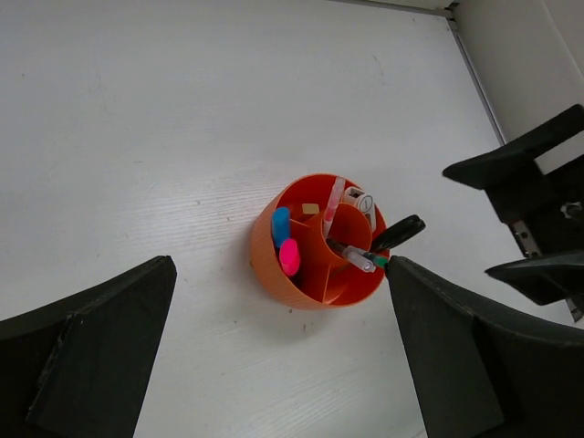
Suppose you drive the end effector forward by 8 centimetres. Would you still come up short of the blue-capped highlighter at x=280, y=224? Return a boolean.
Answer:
true
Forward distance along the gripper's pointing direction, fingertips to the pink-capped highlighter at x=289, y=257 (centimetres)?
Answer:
approx. 10.8 centimetres
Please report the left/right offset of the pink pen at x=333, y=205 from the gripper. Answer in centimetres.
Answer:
right: 4.4 centimetres
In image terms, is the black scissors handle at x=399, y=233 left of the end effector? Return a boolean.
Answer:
false
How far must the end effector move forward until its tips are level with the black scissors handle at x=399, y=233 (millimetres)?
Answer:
approx. 138 millimetres
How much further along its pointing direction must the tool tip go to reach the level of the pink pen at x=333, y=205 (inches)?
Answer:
approx. 6.0 inches
